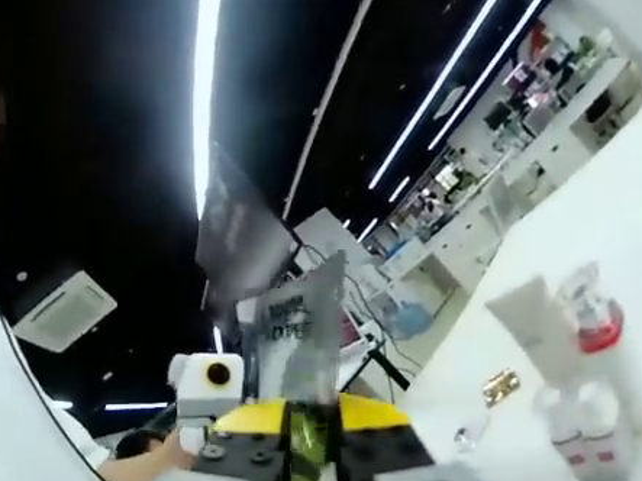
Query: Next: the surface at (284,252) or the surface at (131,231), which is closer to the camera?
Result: The nearer one is the surface at (284,252).
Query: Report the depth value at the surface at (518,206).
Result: It's about 6.0 feet away.
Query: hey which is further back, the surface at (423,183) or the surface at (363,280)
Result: The surface at (423,183) sits farther back.
